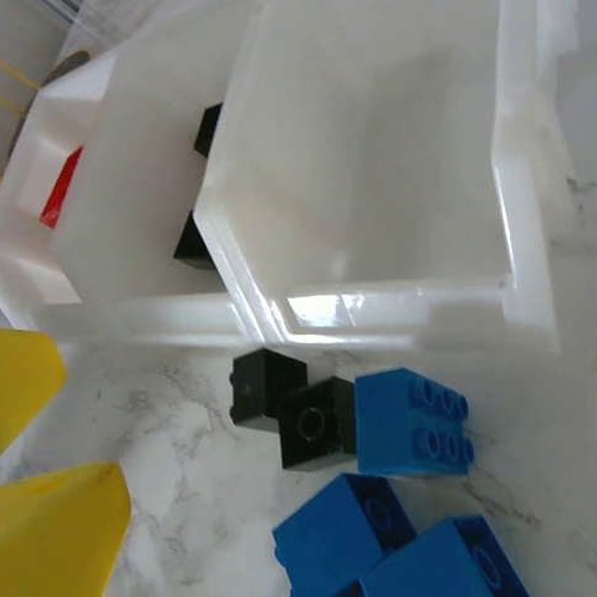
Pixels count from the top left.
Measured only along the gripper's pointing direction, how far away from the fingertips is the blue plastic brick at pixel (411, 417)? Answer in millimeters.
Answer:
56 mm
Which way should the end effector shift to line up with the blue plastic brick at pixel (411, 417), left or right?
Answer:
right
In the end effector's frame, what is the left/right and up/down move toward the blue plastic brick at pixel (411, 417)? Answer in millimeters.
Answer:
13 mm to the right / 26 mm down
